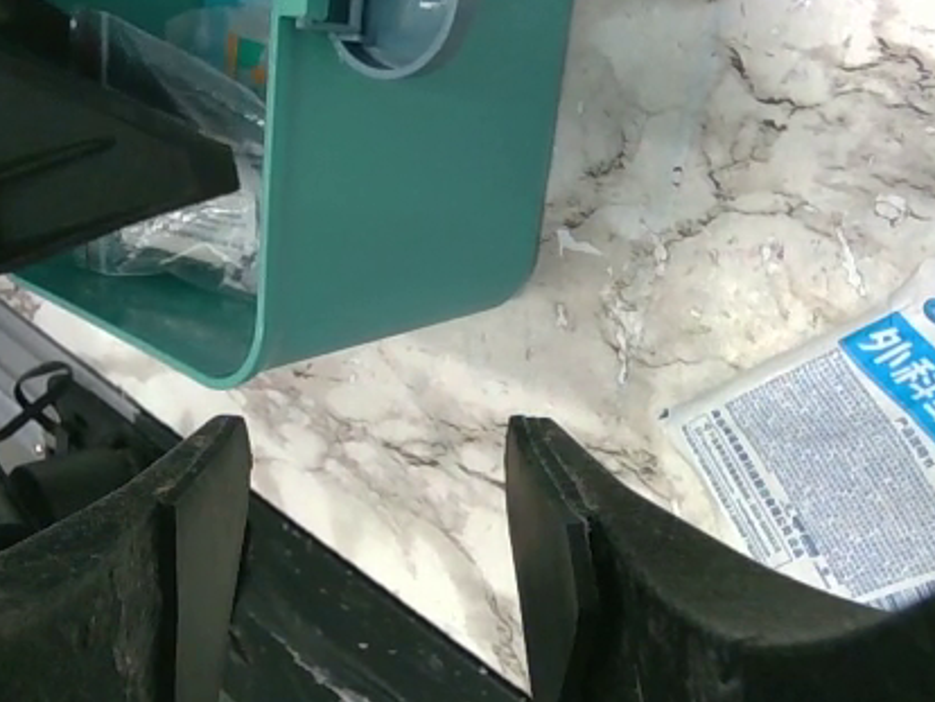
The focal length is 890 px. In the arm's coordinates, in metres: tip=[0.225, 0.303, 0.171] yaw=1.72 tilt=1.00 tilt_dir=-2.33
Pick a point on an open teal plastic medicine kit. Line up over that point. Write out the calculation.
Open teal plastic medicine kit: at (414, 206)
Going straight down, the gripper lands at: (750, 325)
Error right in the picture ≈ -0.060 m
Error up in the picture ≈ 0.034 m
Picture right, in the arm's axes = (cos(yaw), sin(yaw)) = (cos(1.72), sin(1.72)) = (-0.149, 0.989)
Picture up, in the arm's axes = (-sin(yaw), cos(yaw)) = (-0.989, -0.149)
Move = error right · picture right + error up · picture up = -0.060 · (-0.149, 0.989) + 0.034 · (-0.989, -0.149) = (-0.025, -0.064) m
New position = tip + move = (0.225, 0.303) + (-0.025, -0.064) = (0.200, 0.239) m
Distance to move = √((-0.025)² + (-0.064)²) = 0.069 m
Lined up before the move (within 0.02 m)? 0.069 ≥ 0.02, so no
